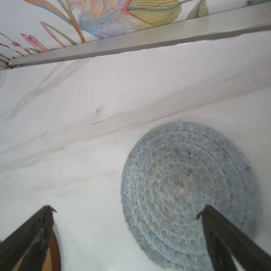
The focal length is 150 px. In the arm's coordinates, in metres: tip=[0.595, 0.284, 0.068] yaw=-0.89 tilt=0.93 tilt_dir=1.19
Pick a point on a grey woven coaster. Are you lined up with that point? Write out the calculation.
Grey woven coaster: at (188, 187)
Going straight down, the gripper lands at: (154, 204)
Error right in the image ≈ 0.031 m
Error up in the image ≈ 0.014 m
Image right, in the arm's axes = (cos(yaw), sin(yaw)) = (cos(-0.89), sin(-0.89)) = (0.629, -0.777)
Image up, in the arm's axes = (-sin(yaw), cos(yaw)) = (0.777, 0.629)
Move = error right · image right + error up · image up = 0.031 · (0.629, -0.777) + 0.014 · (0.777, 0.629) = (0.030, -0.015) m
New position = tip + move = (0.595, 0.284) + (0.030, -0.015) = (0.625, 0.269) m
Length of the move = √(0.030² + (-0.015)²) = 0.034 m
Lined up (within 0.02 m)? 0.034 ≥ 0.02, so no
